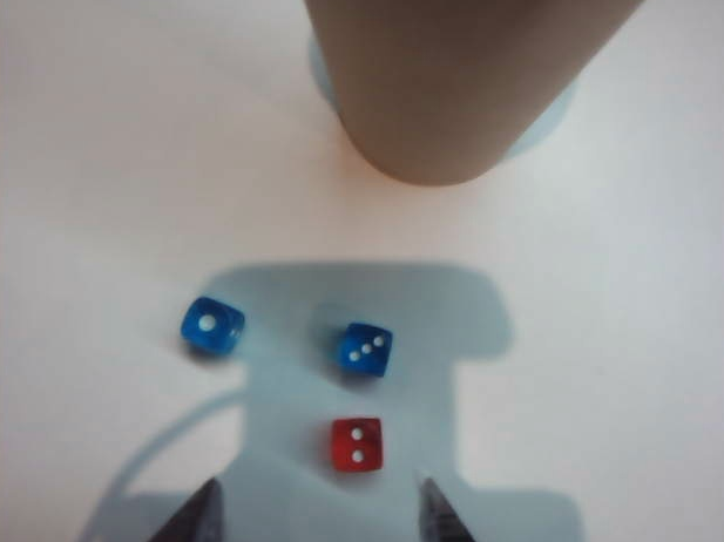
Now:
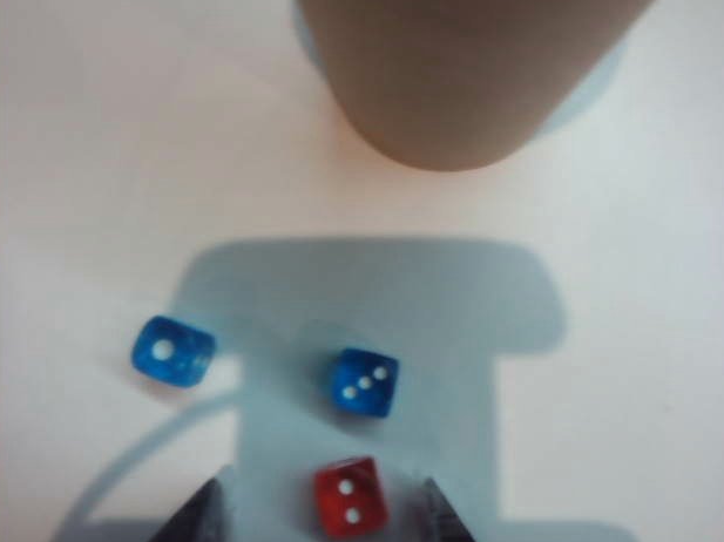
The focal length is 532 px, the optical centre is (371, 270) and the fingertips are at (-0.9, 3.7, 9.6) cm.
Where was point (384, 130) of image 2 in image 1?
[382, 153]
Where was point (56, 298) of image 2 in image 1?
[113, 284]
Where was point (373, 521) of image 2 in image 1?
[373, 464]
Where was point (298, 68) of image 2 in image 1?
[312, 100]
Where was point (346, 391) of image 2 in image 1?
[352, 355]
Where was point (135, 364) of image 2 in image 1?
[183, 334]
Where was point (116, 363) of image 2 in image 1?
[164, 335]
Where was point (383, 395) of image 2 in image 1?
[380, 360]
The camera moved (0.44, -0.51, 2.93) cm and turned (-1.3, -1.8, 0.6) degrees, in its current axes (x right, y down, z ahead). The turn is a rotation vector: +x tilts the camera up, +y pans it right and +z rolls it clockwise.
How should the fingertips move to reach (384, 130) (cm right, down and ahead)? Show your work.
Match in image 1: (382, 153)
Lens distortion: small
Without the rotation = (382, 153) rotated by (1.3, 1.8, -0.6) degrees = (398, 140)
Shift in x = 398 − 384 = 14 px
Pixels from centre = 398 − 371 = 27 px
Depth = (focal length × move right − pixels from centre × move ahead) ÷ shift = (532 × 0.44 − 27 × 2.93) ÷ 14 = (234.08 − 79.11) ÷ 14 = 154.97 ÷ 14 = 11.1 cm
Right of the camera = (x − centre x) × depth ÷ focal length = (384 − 371) × 11.1 ÷ 532 = 0.3 cm
Down from the camera = (y − centre y) × depth ÷ focal length = (130 − 270) × 11.1 ÷ 532 = -2.9 cm
From the fingertips = (right, down, depth) − fingertips = (0.3, -2.9, 11.1) − (-0.9, 3.7, 9.6) = (1.2, -6.6, 1.5) cm
If I closed now, would that point be between the fingertips? no
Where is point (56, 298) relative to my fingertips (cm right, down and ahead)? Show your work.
Match in image 1: (113, 284)
Lens distortion: small
Without the rotation = (113, 284) rotated by (1.3, 1.8, -0.6) degrees = (134, 274)
Shift in x = 134 − 56 = 78 px
Pixels from centre = 134 − 371 = -237 px
Depth = (focal length × move right − pixels from centre × move ahead) ÷ shift = (532 × 0.44 − (-237) × 2.93) ÷ 78 = (234.08 − (-694.41)) ÷ 78 = 928.49 ÷ 78 = 11.9 cm
Right of the camera = (x − centre x) × depth ÷ focal length = (56 − 371) × 11.9 ÷ 532 = -7.0 cm
Down from the camera = (y − centre y) × depth ÷ focal length = (298 − 270) × 11.9 ÷ 532 = 0.6 cm
From the fingertips = (right, down, depth) − fingertips = (-7.0, 0.6, 11.9) − (-0.9, 3.7, 9.6) = (-6.1, -3.1, 2.3) cm
If I closed now, would that point be between the fingertips? no
